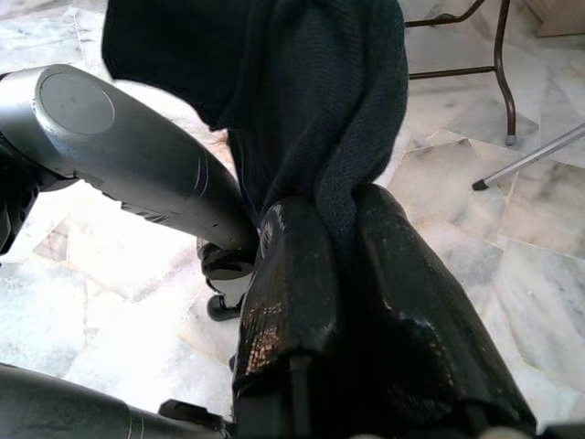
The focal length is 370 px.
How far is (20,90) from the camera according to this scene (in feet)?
0.805

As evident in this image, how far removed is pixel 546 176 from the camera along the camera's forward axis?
3.292 ft

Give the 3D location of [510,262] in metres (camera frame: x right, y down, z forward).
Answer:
(0.528, 0.115, 0.889)

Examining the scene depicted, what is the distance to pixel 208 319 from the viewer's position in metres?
0.827

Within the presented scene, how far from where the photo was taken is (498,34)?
3.376 ft

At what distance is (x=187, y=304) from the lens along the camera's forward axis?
2.775ft

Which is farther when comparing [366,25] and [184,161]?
[184,161]

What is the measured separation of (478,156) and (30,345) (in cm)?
121.6

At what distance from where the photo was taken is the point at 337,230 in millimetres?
73

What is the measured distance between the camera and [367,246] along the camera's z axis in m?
0.065

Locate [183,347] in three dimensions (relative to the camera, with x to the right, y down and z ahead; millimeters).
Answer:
(-236, 287, 797)

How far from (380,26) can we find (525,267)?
980mm

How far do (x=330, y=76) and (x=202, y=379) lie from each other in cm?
80.1

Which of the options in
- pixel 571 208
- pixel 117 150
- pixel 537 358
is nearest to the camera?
pixel 117 150

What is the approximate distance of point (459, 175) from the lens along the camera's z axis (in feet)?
3.330

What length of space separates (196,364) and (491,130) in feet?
3.367

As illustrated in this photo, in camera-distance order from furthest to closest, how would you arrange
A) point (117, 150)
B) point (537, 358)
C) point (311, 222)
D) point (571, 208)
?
point (571, 208), point (537, 358), point (117, 150), point (311, 222)

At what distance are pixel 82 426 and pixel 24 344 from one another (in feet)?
2.385

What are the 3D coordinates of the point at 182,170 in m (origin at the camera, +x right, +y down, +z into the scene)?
(-0.100, -0.041, 0.336)

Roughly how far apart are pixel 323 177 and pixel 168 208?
11.79 inches

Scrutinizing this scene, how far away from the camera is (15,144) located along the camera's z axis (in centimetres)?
25.7

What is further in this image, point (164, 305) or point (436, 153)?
point (436, 153)

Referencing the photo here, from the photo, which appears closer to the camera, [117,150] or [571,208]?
[117,150]
